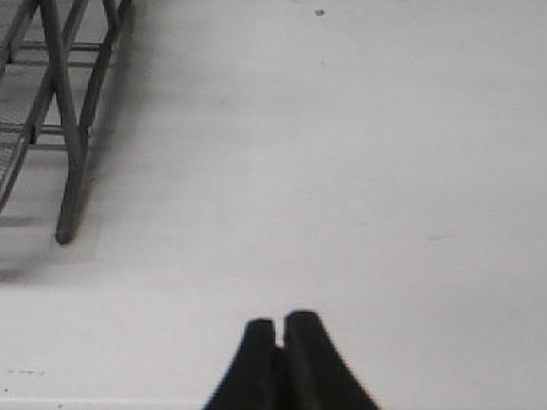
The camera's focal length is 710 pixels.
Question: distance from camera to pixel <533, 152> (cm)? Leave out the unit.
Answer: 52.0

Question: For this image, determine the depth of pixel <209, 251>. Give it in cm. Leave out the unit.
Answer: 45.3

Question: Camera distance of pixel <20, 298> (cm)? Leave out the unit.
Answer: 42.7

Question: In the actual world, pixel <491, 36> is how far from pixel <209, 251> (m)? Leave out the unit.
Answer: 0.331

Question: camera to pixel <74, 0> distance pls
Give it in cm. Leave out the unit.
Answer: 51.6

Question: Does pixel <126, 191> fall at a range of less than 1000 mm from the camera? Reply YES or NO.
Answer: YES.

